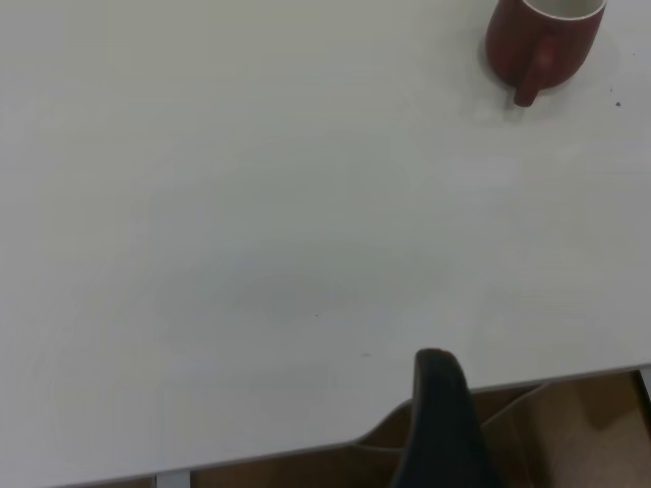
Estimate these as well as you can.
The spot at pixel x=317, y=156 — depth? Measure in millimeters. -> 543 mm
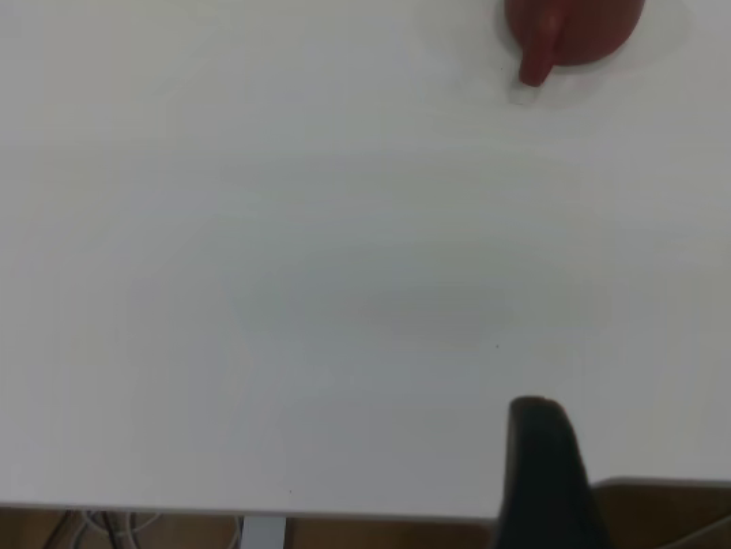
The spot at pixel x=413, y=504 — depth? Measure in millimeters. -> 447 mm
